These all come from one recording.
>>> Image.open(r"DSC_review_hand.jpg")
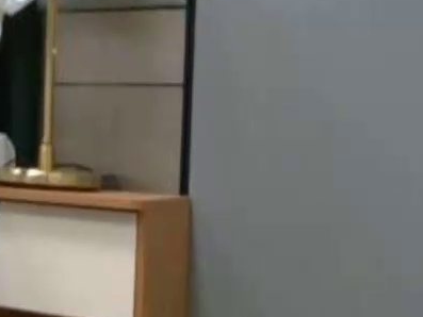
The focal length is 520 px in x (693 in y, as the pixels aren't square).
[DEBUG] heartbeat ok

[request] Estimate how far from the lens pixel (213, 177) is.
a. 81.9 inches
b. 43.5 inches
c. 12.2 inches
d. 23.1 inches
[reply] b. 43.5 inches
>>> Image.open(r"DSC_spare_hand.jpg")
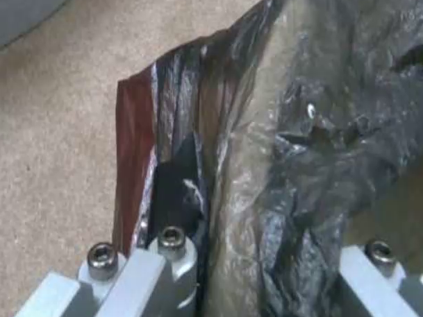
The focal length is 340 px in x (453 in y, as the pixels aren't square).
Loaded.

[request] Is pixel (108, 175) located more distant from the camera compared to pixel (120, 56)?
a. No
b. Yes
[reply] a. No
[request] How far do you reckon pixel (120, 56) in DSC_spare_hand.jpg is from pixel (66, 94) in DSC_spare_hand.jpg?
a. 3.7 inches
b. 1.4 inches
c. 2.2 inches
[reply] a. 3.7 inches
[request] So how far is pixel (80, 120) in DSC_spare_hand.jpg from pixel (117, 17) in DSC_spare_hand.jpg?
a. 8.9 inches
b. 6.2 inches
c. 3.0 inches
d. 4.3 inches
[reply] b. 6.2 inches
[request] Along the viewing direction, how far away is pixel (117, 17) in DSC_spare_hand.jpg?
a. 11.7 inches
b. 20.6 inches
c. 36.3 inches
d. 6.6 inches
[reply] b. 20.6 inches
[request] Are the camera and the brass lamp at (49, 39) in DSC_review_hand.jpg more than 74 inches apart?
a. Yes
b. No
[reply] b. No
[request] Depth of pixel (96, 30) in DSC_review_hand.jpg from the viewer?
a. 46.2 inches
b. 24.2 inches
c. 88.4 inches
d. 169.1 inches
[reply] a. 46.2 inches
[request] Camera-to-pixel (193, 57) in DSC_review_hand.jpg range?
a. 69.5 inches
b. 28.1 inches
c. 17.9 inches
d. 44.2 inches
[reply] d. 44.2 inches
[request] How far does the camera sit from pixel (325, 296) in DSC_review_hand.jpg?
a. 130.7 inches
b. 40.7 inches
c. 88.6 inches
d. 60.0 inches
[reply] b. 40.7 inches
